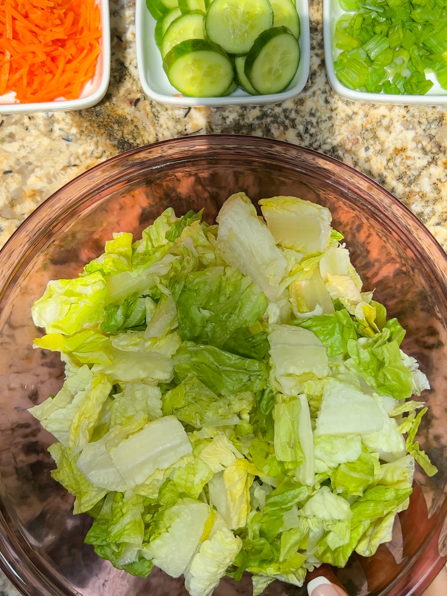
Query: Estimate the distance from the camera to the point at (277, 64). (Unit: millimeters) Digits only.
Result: 366
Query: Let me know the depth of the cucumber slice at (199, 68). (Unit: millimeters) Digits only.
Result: 366
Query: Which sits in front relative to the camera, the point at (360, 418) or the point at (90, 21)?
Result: point at (360, 418)
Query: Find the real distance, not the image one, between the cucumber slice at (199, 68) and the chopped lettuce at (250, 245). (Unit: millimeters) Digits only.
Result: 122
